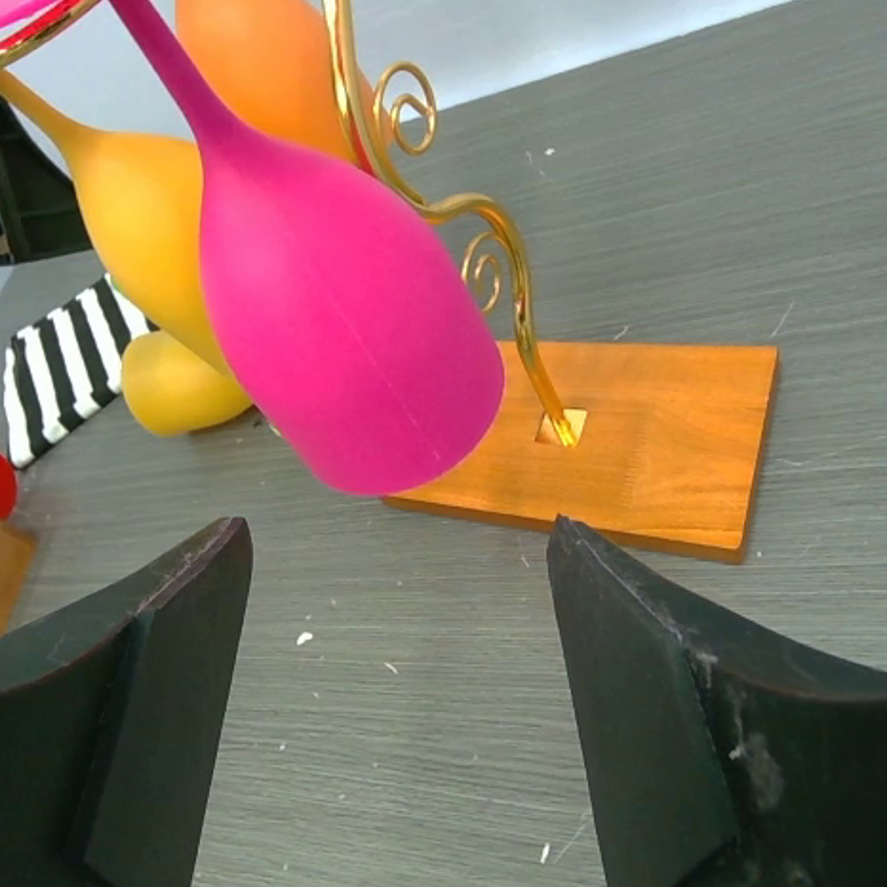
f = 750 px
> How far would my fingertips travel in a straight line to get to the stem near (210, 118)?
11.3 centimetres
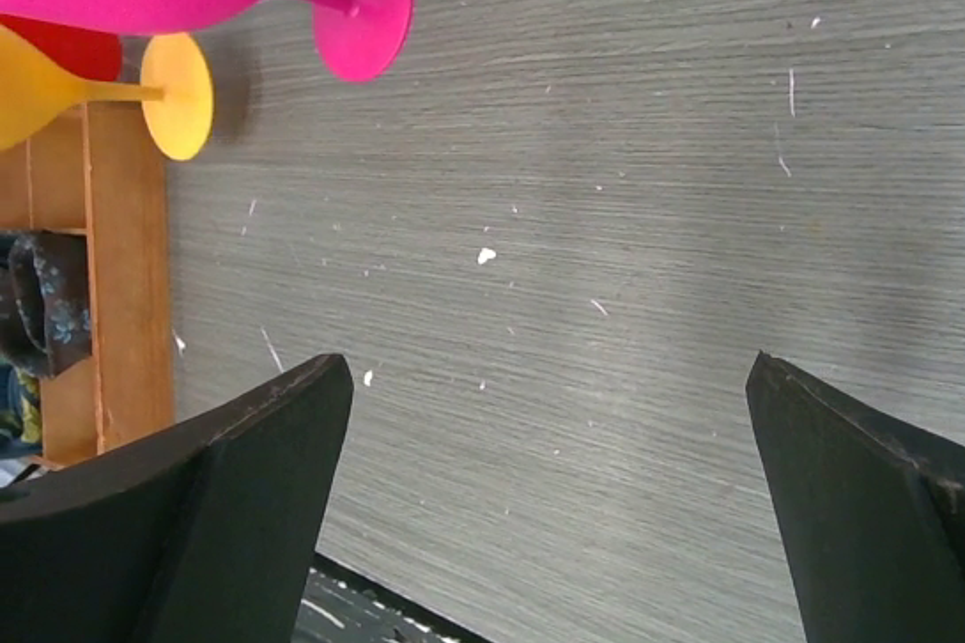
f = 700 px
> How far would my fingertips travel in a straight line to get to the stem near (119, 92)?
36.5 centimetres
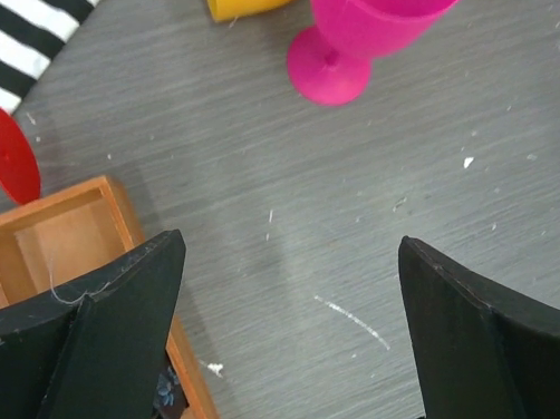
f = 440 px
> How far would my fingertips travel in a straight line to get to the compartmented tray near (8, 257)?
25.6 centimetres
